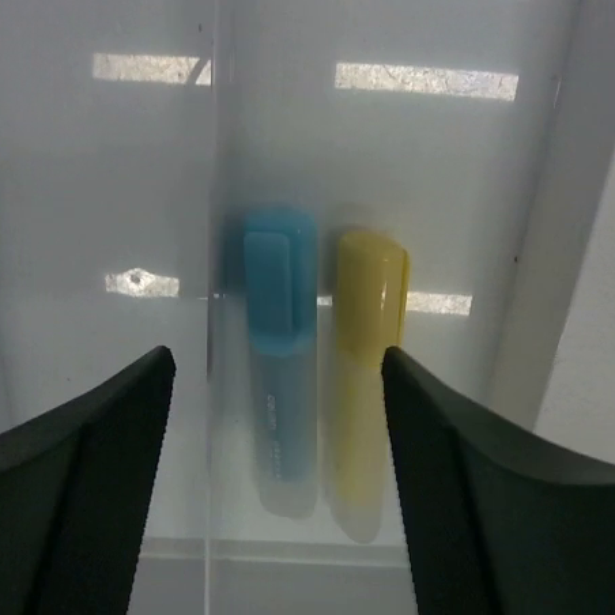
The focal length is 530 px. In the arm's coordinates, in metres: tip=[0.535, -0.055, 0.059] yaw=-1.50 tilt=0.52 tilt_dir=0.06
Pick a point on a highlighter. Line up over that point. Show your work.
Highlighter: pixel (369, 301)
Going straight down, the gripper lands at: (274, 343)
Error right in the picture ~ 0.030 m
Error up in the picture ~ 0.014 m
Picture right, in the arm's axes = (cos(yaw), sin(yaw)) = (cos(-1.50), sin(-1.50)) = (0.071, -0.997)
Picture up, in the arm's axes = (-sin(yaw), cos(yaw)) = (0.997, 0.071)
Move = error right * picture right + error up * picture up = 0.030 * (0.071, -0.997) + 0.014 * (0.997, 0.071) = (0.016, -0.029) m
Target = tip + move = (0.535, -0.055) + (0.016, -0.029) = (0.551, -0.084) m
Length of the move = sqrt(0.016**2 + (-0.029)**2) = 0.033 m
Lined up to begin with (within 0.02 m)? 0.033 >= 0.02, so no
